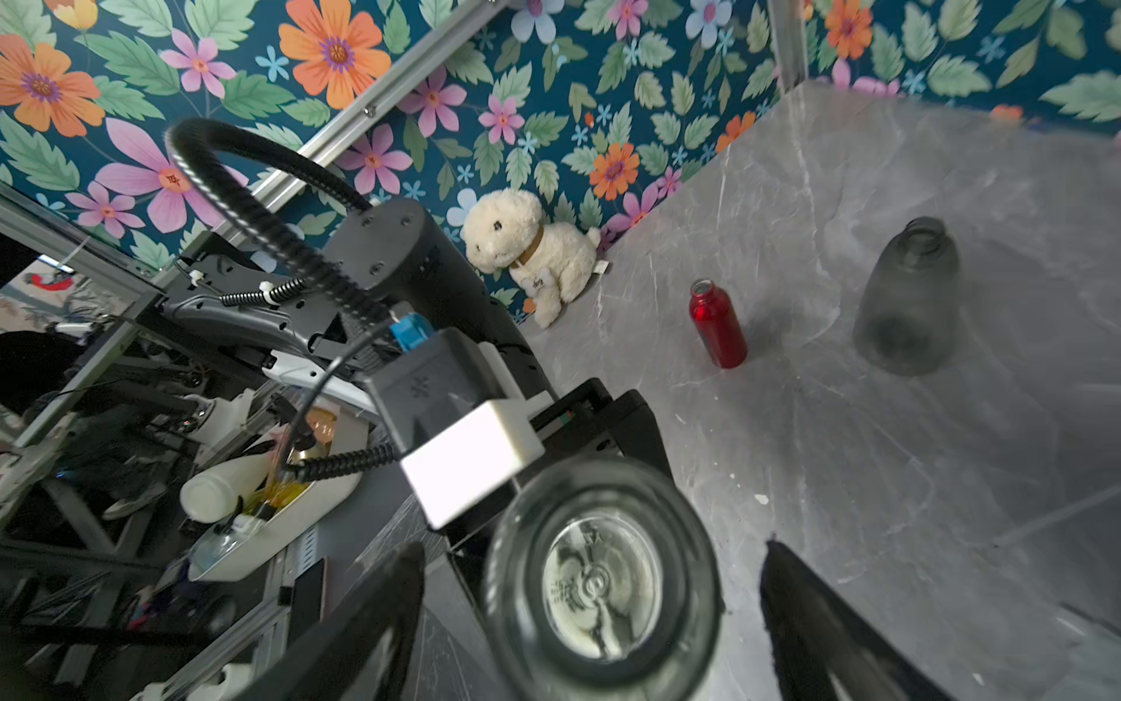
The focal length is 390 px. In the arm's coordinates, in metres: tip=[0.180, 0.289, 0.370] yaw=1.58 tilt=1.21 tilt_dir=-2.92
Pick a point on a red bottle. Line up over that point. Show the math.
Red bottle: at (710, 305)
Going straight down, the gripper lands at: (782, 659)
Gap right in the image ~ 0.028 m (as if seen from straight overhead; perspective puts the point's pixel left of the landing spot)
Gap up in the image ~ 0.282 m
Image right, in the arm's axes = (cos(yaw), sin(yaw)) = (cos(1.58), sin(1.58)) = (-0.009, 1.000)
Image up, in the arm's axes = (-sin(yaw), cos(yaw)) = (-1.000, -0.009)
Move = gap right * image right + gap up * image up = 0.028 * (-0.009, 1.000) + 0.282 * (-1.000, -0.009) = (-0.282, 0.025) m
Goal = tip + move = (0.180, 0.289) + (-0.282, 0.025) = (-0.102, 0.314) m
Length of the move = sqrt((-0.282)**2 + 0.025**2) = 0.283 m
Lined up before moving (within 0.02 m)? 0.283 >= 0.02, so no
